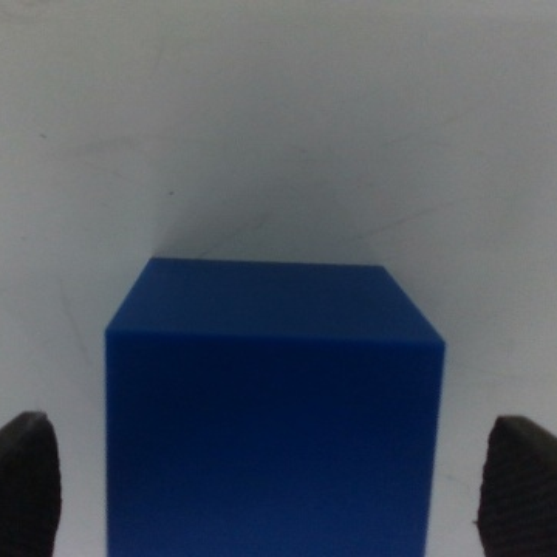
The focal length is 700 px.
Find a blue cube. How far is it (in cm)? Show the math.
Location: (276, 356)
Edge pixels: (107, 407), (438, 407)
Span in the image = 438 - 107 = 331 px
True span ≈ 5.0 cm
Distance from the camera = focal length · true span / span in the image = 700 · 5.0 / 331 = 10.6 cm
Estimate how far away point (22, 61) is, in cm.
14.7
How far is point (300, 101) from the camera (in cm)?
14.8
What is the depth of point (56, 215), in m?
0.152
